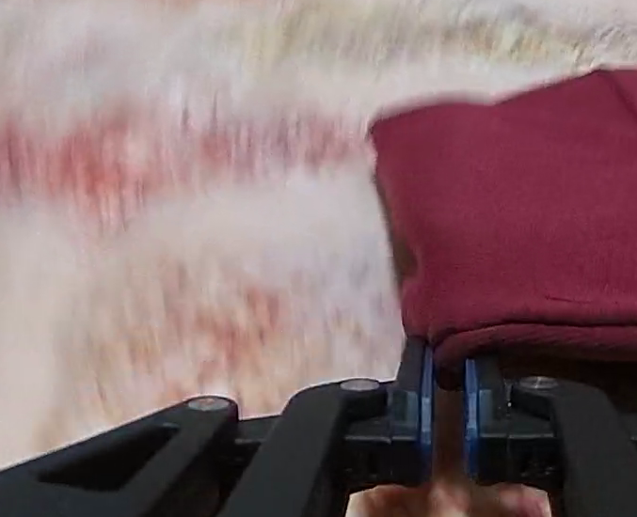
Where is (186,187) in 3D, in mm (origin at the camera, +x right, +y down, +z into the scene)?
(-53, -27, 277)

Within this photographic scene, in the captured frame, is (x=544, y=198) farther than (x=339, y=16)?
No

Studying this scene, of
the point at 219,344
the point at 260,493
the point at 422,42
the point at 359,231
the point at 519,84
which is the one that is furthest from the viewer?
the point at 422,42

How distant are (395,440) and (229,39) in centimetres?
39.9

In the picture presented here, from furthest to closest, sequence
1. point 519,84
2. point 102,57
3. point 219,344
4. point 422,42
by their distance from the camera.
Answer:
1. point 102,57
2. point 422,42
3. point 519,84
4. point 219,344

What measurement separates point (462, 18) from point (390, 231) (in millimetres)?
259

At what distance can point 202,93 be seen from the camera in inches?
14.54

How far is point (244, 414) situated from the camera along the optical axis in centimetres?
16.9

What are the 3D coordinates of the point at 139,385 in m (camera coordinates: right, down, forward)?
(-0.048, 0.034, 0.181)

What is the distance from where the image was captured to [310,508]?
0.246ft

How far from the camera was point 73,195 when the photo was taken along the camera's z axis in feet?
0.939

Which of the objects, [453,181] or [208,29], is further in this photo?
[208,29]

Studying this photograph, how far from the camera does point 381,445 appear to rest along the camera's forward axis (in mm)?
101

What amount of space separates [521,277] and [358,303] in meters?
0.054

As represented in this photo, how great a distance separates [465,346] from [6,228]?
0.209 meters

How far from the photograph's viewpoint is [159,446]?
9.2cm

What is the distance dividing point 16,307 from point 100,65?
0.276m

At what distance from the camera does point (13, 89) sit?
0.445 meters

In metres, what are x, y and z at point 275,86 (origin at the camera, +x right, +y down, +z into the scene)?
(-0.024, -0.089, 0.360)

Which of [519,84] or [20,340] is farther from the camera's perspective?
[519,84]

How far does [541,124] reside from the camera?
0.242m

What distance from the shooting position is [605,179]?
201mm

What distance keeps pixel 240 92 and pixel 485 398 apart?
0.281 metres
